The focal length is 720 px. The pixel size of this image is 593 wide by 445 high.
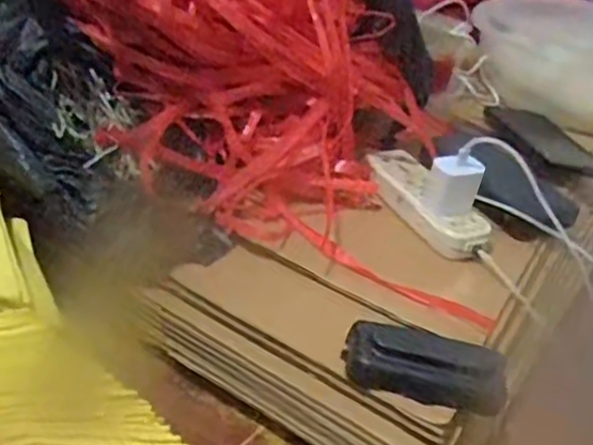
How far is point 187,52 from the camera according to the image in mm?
607

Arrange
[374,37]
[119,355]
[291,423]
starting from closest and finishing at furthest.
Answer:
[291,423] → [119,355] → [374,37]

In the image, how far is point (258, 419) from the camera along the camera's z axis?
1.759 feet

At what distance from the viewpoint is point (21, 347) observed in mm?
395

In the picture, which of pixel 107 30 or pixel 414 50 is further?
pixel 414 50

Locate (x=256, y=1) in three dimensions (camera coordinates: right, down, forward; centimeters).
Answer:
(-3.3, -18.5, 60.6)

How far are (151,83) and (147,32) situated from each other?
0.044 meters

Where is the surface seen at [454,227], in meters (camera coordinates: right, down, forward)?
(0.134, 0.004, 0.617)

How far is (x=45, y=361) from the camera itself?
0.387m

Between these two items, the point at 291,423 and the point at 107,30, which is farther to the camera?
the point at 107,30

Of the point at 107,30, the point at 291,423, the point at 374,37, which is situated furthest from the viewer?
the point at 374,37

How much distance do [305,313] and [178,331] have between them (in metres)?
0.095

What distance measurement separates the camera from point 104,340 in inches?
21.87

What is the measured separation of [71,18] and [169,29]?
3.47 inches

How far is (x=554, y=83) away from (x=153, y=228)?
1.880 feet

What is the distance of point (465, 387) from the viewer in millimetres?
480

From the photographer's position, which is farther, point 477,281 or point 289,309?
point 477,281

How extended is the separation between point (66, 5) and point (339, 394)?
395 millimetres

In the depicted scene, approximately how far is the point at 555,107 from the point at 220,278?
1.886 ft

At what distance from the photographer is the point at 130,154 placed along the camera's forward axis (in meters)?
0.595

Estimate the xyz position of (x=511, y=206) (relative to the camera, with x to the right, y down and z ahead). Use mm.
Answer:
(194, -14, 657)

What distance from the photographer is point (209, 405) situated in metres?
0.543

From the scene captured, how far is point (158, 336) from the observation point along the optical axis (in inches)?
21.41
